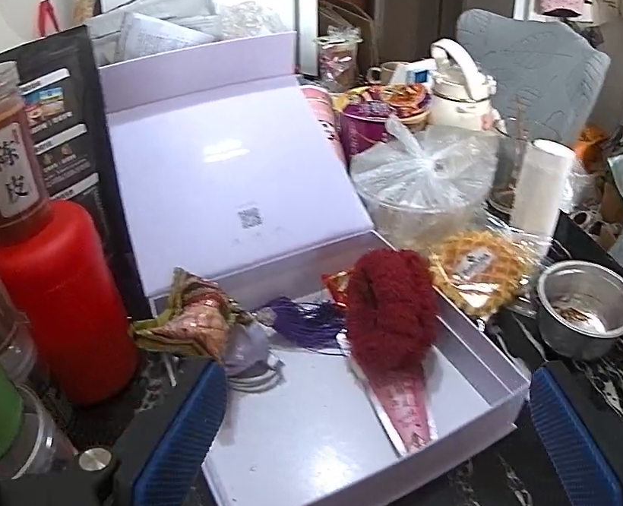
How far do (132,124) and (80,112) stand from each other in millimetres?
87

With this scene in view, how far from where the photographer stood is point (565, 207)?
170.7 cm

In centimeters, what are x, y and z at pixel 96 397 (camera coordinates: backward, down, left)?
(-35.4, 12.2, 18.5)

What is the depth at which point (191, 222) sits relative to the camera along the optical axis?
16.51 inches

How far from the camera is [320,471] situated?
30.8 centimetres

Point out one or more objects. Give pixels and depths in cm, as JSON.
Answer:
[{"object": "patterned fabric sachet", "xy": [190, 320], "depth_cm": 31.9}, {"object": "open lavender box", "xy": [300, 453], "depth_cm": 32.1}, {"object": "steel bowl", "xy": [587, 308], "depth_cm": 39.6}, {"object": "purple tassel", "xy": [300, 320], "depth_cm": 41.2}, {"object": "red bottle", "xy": [61, 296], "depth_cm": 30.0}]

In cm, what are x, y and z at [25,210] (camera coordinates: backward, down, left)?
(-28.4, -2.8, 20.3)

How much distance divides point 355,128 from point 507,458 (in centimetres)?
43.7

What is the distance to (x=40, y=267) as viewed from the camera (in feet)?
0.933

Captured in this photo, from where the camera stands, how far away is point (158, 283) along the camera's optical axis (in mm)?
388

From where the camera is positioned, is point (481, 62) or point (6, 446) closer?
point (6, 446)

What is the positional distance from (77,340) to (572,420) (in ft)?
1.101

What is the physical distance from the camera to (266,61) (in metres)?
0.503

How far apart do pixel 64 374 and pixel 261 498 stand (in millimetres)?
179

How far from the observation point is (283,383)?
1.229ft

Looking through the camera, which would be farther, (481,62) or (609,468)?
(481,62)

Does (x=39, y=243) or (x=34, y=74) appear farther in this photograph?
(x=34, y=74)

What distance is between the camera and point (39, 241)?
29.2cm
